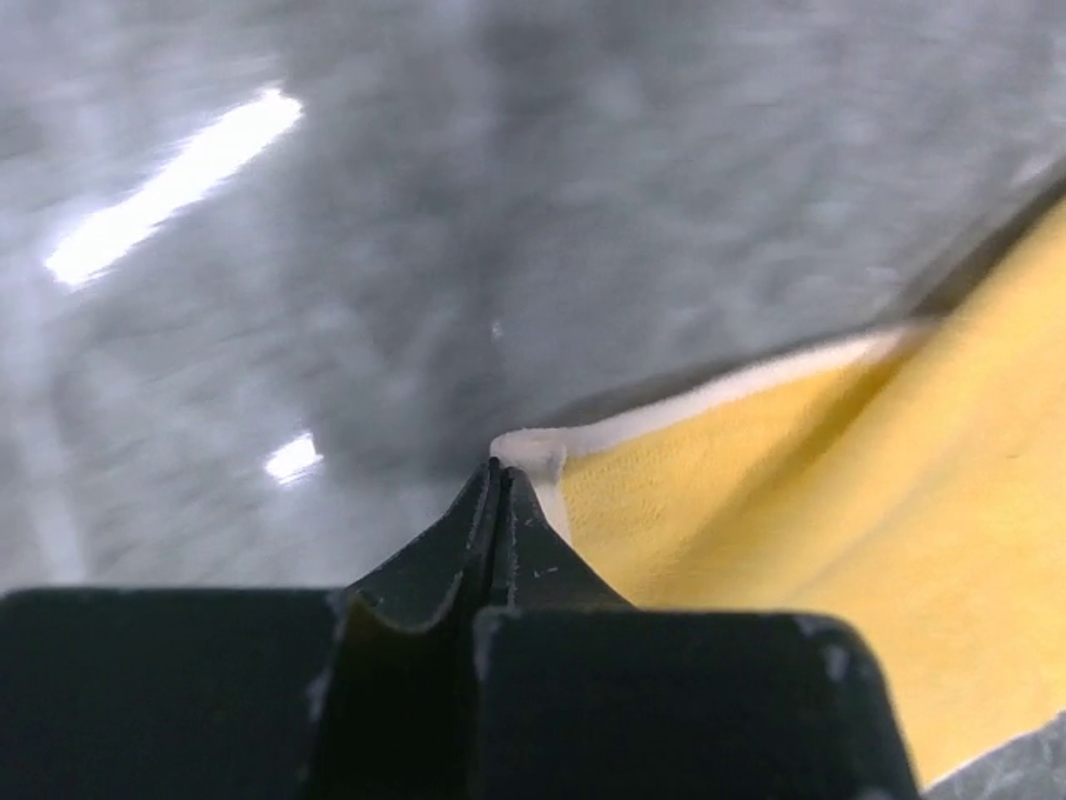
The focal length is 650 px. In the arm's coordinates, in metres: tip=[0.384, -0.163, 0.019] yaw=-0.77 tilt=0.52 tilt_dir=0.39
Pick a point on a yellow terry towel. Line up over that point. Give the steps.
Yellow terry towel: pixel (871, 479)
Where the gripper would land: (501, 471)
Offset right in the picture: about 0.099 m
Offset up in the picture: about -0.011 m
Picture right, in the arm's axes = (cos(yaw), sin(yaw)) = (cos(-0.77), sin(-0.77)) = (0.718, -0.696)
Picture up, in the arm's axes = (-sin(yaw), cos(yaw)) = (0.696, 0.718)
Move = offset right * picture right + offset up * picture up = 0.099 * (0.718, -0.696) + (-0.011) * (0.696, 0.718) = (0.063, -0.077) m
Goal = tip + move = (0.384, -0.163) + (0.063, -0.077) = (0.447, -0.240) m
Distance to move = sqrt(0.063^2 + (-0.077)^2) = 0.099 m
Lined up already (within 0.02 m)? 0.099 >= 0.02, so no
